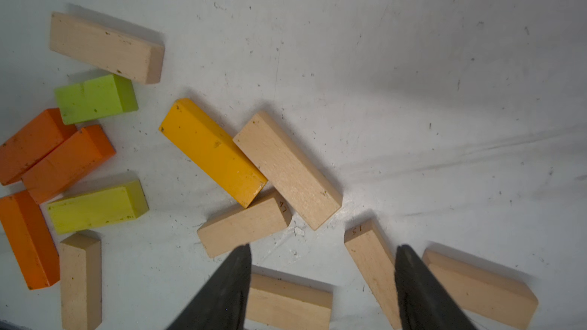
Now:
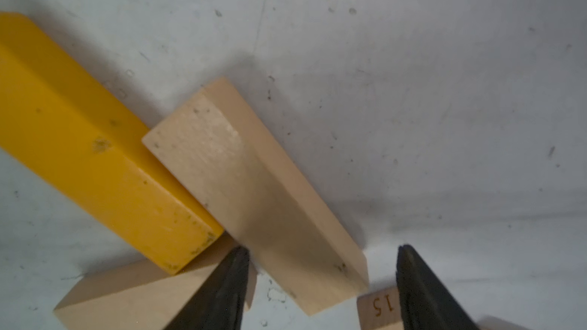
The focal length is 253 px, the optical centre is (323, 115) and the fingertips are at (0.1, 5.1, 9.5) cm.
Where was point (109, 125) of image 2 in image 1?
[220, 135]
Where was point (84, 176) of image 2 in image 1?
[211, 158]
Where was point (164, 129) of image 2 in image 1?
[241, 132]
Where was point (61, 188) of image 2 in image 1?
[201, 166]
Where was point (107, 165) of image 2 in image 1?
[219, 152]
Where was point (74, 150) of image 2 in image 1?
[207, 147]
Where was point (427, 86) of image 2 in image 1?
[353, 101]
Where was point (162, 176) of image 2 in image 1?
[241, 155]
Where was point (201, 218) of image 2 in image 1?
[257, 175]
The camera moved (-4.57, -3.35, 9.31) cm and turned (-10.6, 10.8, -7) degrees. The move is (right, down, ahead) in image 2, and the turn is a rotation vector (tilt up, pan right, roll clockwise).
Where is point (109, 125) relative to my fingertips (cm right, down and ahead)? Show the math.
Match in image 1: (220, 135)
Lens distortion: small
Without the rotation = (220, 135) rotated by (10.6, -10.8, 7) degrees = (159, 70)
Shift in y = 70 - 125 = -55 px
Pixels from centre = 70 - 115 = -45 px
Depth = (focal length * move down - pixels from centre * move ahead) / shift = (253 * (-3.35) - (-45) * 9.31) / (-55) = (-847.55 - (-418.95)) / (-55) = -428.6 / (-55) = 7.8 cm
Right of the camera = (x - centre x) * depth / focal length = (109 - 323) * 7.8 / 253 = -6.6 cm
Down from the camera = (y - centre y) * depth / focal length = (125 - 115) * 7.8 / 253 = 0.3 cm
From the fingertips = (right, down, depth) - fingertips = (-6.6, 0.3, 7.8) - (0.1, 5.1, 9.5) = (-6.7, -4.8, -1.7) cm
Would closing now pinch that exact spot? no
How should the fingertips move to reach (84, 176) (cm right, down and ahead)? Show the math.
Match in image 1: (211, 158)
Lens distortion: small
Without the rotation = (211, 158) rotated by (10.6, -10.8, 7) degrees = (147, 94)
Shift in y = 94 - 176 = -82 px
Pixels from centre = 94 - 115 = -21 px
Depth = (focal length * move down - pixels from centre * move ahead) / shift = (253 * (-3.35) - (-21) * 9.31) / (-82) = (-847.55 - (-195.51)) / (-82) = -652.04 / (-82) = 8.0 cm
Right of the camera = (x - centre x) * depth / focal length = (84 - 323) * 8.0 / 253 = -7.6 cm
Down from the camera = (y - centre y) * depth / focal length = (176 - 115) * 8.0 / 253 = 1.9 cm
From the fingertips = (right, down, depth) - fingertips = (-7.6, 1.9, 8.0) - (0.1, 5.1, 9.5) = (-7.7, -3.2, -1.5) cm
Would closing now pinch that exact spot? no
